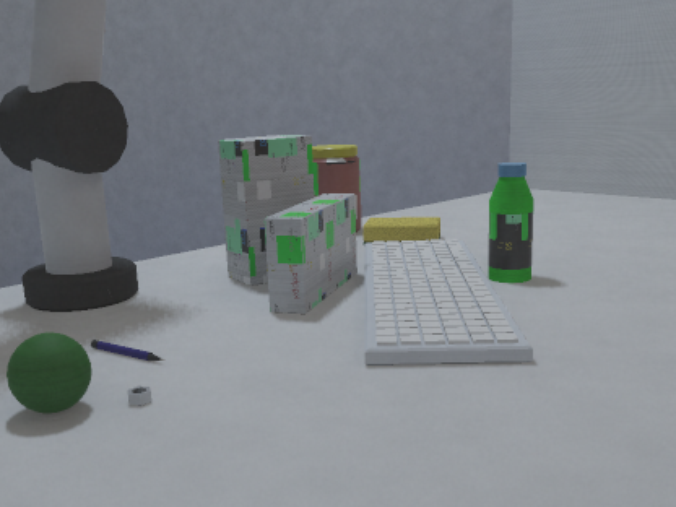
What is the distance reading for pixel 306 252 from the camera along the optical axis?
0.748m

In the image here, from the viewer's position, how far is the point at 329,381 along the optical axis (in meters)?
0.575

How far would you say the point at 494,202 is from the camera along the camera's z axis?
0.836 m

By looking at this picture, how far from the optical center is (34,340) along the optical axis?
1.696 feet

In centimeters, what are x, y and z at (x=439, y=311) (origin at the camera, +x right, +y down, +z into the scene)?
(9.1, 5.2, 68.7)

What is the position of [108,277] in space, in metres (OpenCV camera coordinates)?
(-0.243, 0.025, 0.801)

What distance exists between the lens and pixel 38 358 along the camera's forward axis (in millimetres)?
506

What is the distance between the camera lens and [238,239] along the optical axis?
2.888ft

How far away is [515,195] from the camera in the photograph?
82.6 cm

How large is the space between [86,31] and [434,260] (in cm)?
44.8

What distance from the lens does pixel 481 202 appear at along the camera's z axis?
4.697 feet

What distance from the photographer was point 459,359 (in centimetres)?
59.9

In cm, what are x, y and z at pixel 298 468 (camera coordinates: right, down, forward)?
(-2.3, 12.6, 44.0)
